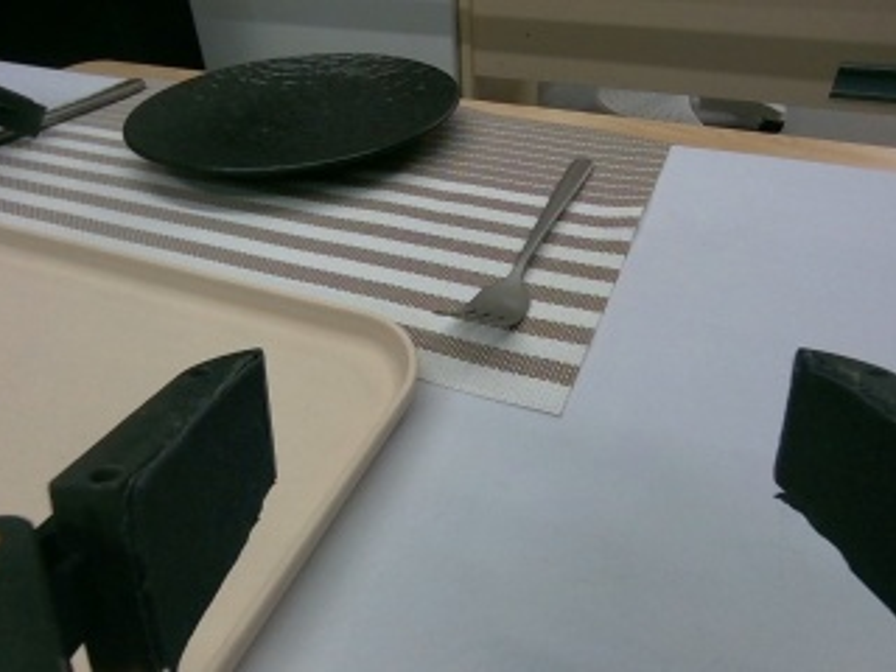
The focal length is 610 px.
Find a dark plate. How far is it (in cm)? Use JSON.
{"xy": [303, 113], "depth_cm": 41.0}
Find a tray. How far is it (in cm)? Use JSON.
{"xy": [40, 329], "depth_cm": 24.5}
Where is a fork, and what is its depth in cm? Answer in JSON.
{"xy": [497, 309], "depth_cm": 24.8}
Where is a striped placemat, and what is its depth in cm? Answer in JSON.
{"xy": [385, 236], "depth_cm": 29.8}
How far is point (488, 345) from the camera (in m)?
0.233
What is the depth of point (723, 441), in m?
0.195
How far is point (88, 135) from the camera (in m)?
0.415
